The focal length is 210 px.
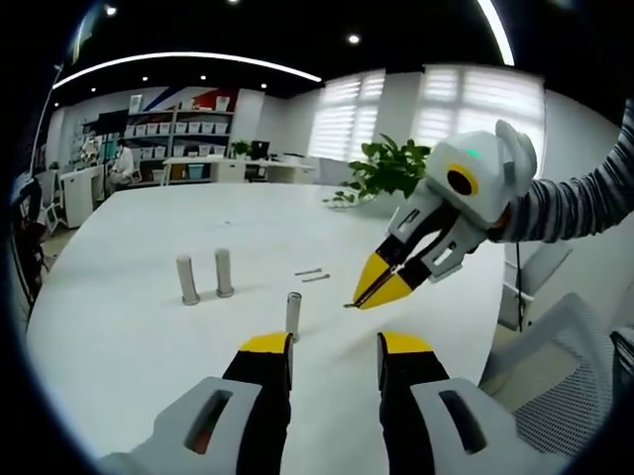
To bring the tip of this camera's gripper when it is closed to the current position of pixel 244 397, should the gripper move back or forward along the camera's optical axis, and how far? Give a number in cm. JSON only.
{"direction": "back", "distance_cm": 6.5}

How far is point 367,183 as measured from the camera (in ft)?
2.740

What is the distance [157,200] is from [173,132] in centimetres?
437.6

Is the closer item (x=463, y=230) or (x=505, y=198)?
(x=505, y=198)

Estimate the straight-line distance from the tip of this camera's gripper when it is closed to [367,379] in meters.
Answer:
0.110

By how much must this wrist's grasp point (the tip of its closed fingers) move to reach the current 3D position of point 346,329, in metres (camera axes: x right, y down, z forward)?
(0.016, 0.051, 0.132)

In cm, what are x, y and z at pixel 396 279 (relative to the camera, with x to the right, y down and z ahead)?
(5.5, 3.1, 16.7)

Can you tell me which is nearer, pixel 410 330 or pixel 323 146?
pixel 410 330

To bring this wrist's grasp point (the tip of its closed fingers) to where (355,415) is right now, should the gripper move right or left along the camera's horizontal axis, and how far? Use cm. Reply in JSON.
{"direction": "right", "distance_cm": 1.8}

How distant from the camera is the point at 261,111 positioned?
170.15 inches

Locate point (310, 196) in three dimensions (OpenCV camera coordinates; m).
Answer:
(-0.093, -0.213, 0.963)

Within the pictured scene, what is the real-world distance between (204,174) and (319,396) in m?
4.680

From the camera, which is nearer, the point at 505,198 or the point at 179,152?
the point at 505,198

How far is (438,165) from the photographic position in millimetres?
134

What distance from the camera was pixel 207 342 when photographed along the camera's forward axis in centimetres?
17.6

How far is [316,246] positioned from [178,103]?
16.810ft

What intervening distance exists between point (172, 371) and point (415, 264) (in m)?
0.247

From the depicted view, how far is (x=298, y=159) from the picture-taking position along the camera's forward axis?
11.511 feet

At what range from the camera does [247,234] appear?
0.449 m

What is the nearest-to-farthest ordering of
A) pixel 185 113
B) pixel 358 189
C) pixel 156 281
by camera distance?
pixel 156 281 → pixel 358 189 → pixel 185 113

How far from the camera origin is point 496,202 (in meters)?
0.111

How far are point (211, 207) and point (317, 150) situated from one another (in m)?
3.660

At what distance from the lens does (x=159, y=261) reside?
27.1cm

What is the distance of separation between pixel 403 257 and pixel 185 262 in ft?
0.757

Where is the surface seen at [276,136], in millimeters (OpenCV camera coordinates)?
(-1384, -2739, 4813)

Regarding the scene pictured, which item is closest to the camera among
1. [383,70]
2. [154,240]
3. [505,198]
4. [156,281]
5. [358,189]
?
[505,198]

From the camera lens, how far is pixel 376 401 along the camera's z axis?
155 mm
